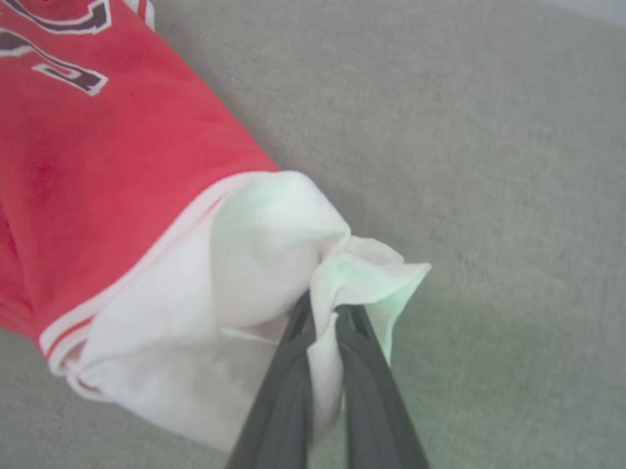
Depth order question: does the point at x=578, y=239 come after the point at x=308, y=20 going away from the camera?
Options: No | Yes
No
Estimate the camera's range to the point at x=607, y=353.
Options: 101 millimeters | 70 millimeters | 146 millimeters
146 millimeters
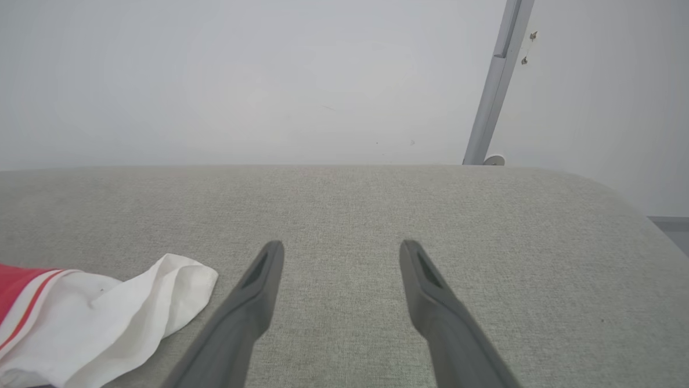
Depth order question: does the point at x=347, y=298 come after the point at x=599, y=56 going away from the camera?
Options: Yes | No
No
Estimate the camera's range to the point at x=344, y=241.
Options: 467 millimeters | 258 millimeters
258 millimeters
